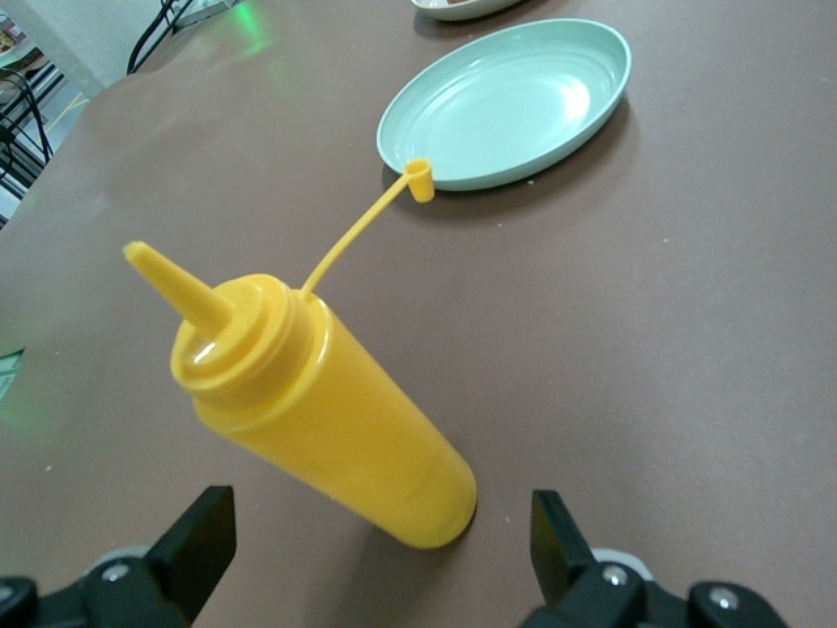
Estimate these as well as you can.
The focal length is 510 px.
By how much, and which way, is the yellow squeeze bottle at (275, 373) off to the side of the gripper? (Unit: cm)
left 2.6 centimetres
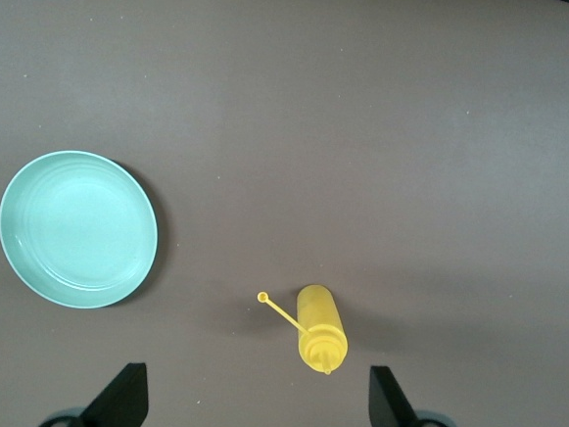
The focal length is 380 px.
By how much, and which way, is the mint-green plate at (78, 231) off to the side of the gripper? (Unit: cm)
left 25.5 centimetres
